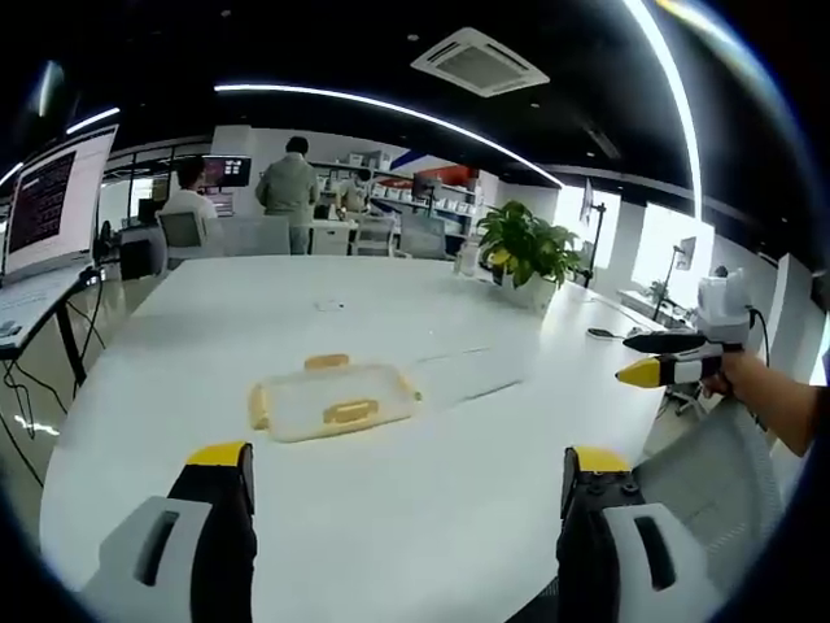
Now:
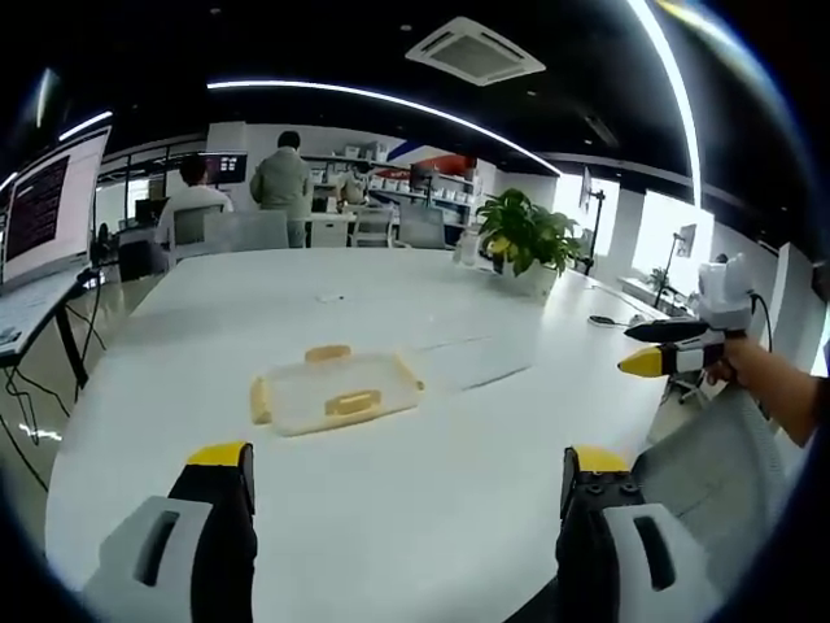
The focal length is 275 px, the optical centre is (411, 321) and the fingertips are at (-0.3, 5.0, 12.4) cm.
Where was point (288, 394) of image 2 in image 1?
[286, 401]
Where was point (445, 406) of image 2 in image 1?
[442, 417]
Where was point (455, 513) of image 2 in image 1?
[451, 520]
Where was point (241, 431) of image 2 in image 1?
[240, 434]
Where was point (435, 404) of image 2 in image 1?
[432, 414]
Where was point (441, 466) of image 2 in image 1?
[437, 475]
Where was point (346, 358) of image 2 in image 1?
[344, 368]
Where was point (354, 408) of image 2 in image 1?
[352, 416]
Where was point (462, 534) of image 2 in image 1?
[458, 540]
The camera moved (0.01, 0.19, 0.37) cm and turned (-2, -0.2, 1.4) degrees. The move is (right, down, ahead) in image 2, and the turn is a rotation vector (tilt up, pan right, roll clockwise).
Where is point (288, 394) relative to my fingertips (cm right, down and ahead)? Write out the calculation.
Same point in image 1: (286, 401)
Lens distortion: small
With the camera's turn undone = (286, 401) rotated by (2, 0.2, -1.4) degrees = (290, 394)
Shift in x = 290 - 288 = 2 px, too small to triangulate
Depth ≈ 28.7 cm
Right of the camera ≈ -14.1 cm
Down from the camera ≈ 8.4 cm
Offset = (right, down, depth) - fingertips = (-14.1, 8.4, 28.7) - (-0.3, 5.0, 12.4) = (-13.8, 3.4, 16.3) cm
Would the fingertips close on that exact spot? no
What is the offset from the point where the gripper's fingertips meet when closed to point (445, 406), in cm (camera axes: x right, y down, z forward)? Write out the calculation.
Same point in image 1: (442, 417)
Lens distortion: small
With the camera's turn undone = (442, 417) rotated by (2, 0.2, -1.4) degrees = (445, 406)
Shift in x = 445 - 445 = 0 px, too small to triangulate
Depth ≈ 31.4 cm
Right of the camera ≈ 4.1 cm
Down from the camera ≈ 10.1 cm
Offset = (right, down, depth) - fingertips = (4.1, 10.1, 31.4) - (-0.3, 5.0, 12.4) = (4.4, 5.1, 19.0) cm
Would the fingertips close on that exact spot? no
